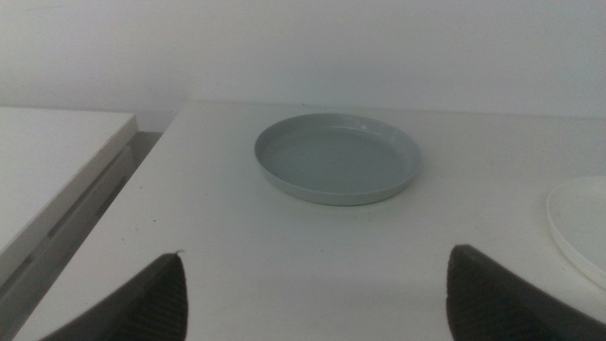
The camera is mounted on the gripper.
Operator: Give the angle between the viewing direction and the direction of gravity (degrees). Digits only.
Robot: 58
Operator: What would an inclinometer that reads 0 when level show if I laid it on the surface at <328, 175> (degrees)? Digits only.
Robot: 0
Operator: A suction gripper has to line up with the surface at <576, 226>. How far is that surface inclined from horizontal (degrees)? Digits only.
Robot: 1
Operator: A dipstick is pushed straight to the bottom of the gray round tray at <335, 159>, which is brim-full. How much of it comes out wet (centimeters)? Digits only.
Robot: 2
